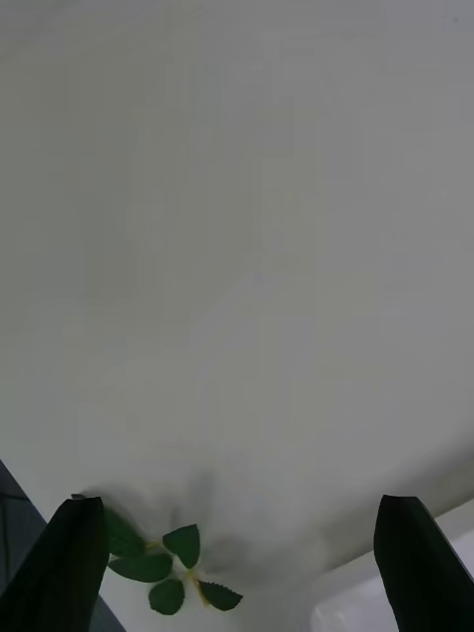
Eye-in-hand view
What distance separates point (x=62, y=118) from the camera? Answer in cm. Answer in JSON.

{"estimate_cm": 28.7}

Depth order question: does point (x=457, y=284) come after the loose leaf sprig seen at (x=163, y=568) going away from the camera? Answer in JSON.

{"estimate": false}

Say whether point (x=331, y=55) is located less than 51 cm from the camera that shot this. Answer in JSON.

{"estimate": true}

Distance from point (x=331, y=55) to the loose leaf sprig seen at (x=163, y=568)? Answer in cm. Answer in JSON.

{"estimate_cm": 40.8}

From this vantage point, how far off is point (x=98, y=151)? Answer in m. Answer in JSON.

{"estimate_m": 0.287}

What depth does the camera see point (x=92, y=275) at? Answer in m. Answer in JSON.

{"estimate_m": 0.300}

